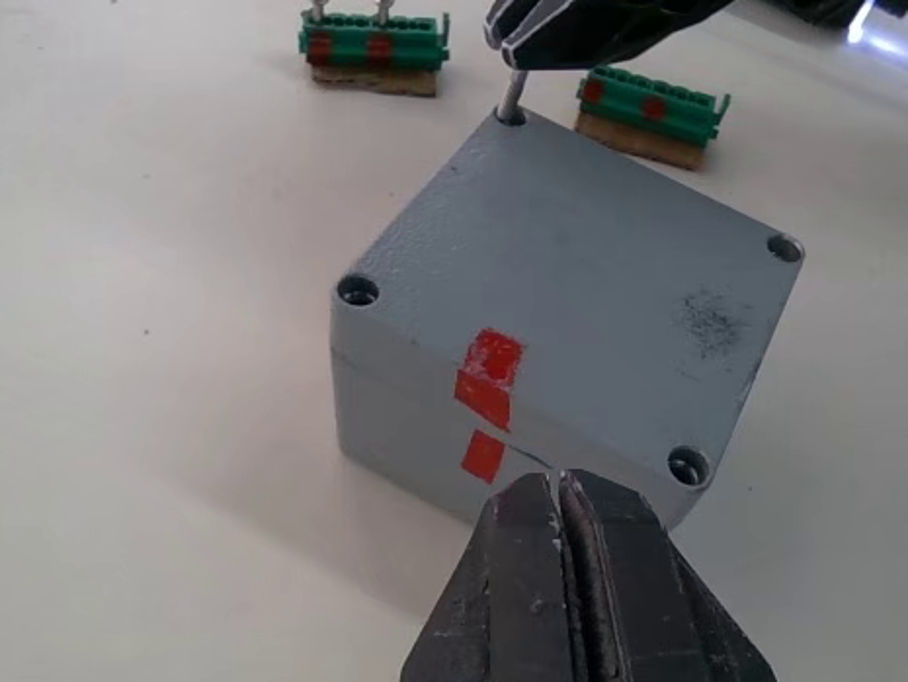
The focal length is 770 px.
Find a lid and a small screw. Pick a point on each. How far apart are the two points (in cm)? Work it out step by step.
Lid: pixel (600, 292), depth ≈ 15.2 cm
Small screw: pixel (516, 96), depth ≈ 17.1 cm
Gap in the image plane ≈ 5.0 cm
Depth gap = 17.1 − 15.2 = 1.9 cm
Total distance = √(gap in the image plane² + depth gap²) = √(5.0² + 1.9²) = 5.3 cm
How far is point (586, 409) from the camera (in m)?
0.138
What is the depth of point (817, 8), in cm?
30.9
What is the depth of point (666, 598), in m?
0.069
